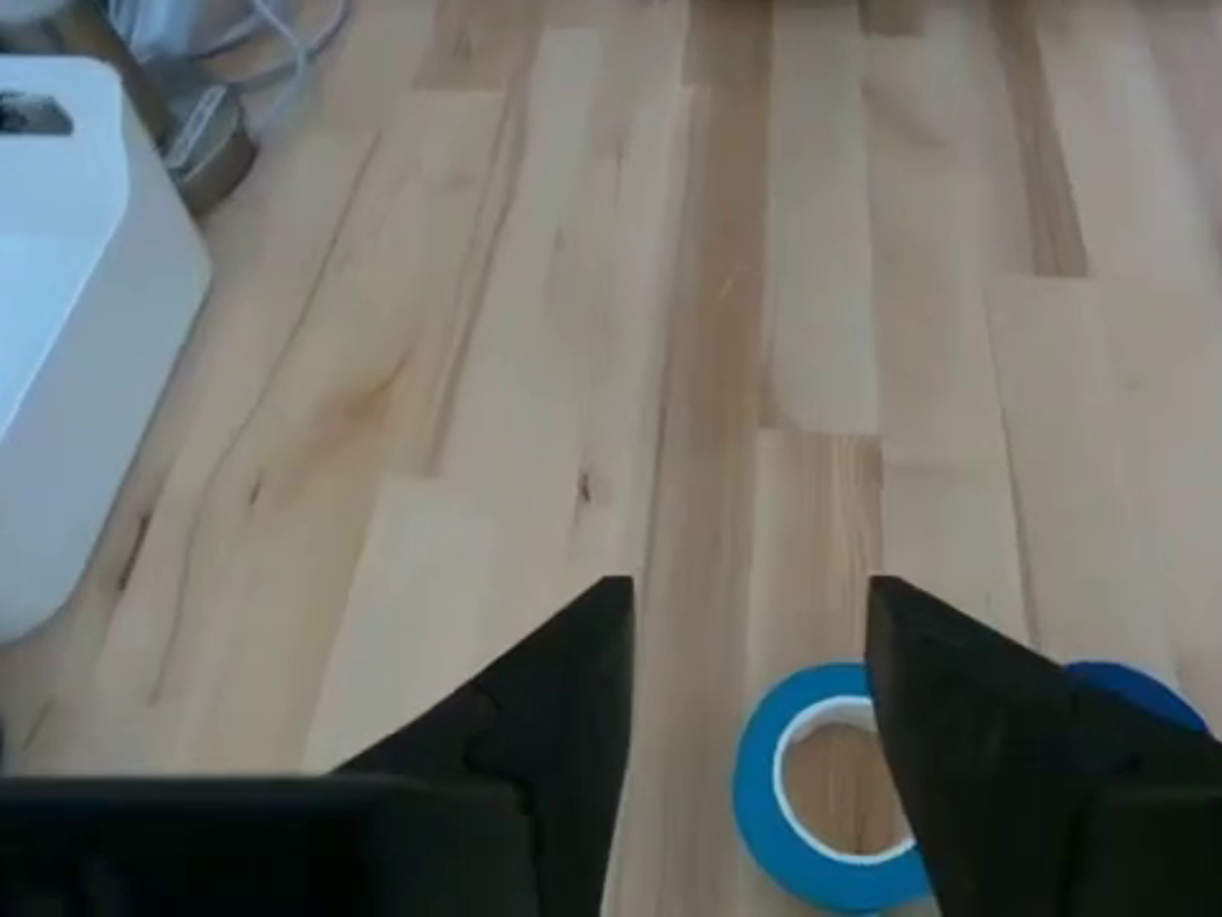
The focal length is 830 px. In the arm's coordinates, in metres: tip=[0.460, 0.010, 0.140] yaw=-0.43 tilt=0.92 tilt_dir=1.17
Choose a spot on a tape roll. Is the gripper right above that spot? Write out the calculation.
Tape roll: at (795, 701)
Spot straight below the gripper: (743, 801)
Error right in the picture ≈ 0.015 m
Error up in the picture ≈ 0.025 m
Picture right, in the arm's axes = (cos(yaw), sin(yaw)) = (cos(-0.43), sin(-0.43)) = (0.909, -0.417)
Picture up, in the arm's axes = (-sin(yaw), cos(yaw)) = (0.417, 0.909)
Move = error right × picture right + error up × picture up = 0.015 × (0.909, -0.417) + 0.025 × (0.417, 0.909) = (0.024, 0.016) m
Target = tip + move = (0.460, 0.010) + (0.024, 0.016) = (0.484, 0.026) m
Distance to move = √(0.024² + 0.016²) = 0.029 m
Lined up (within 0.02 m)? 0.029 ≥ 0.02, so no
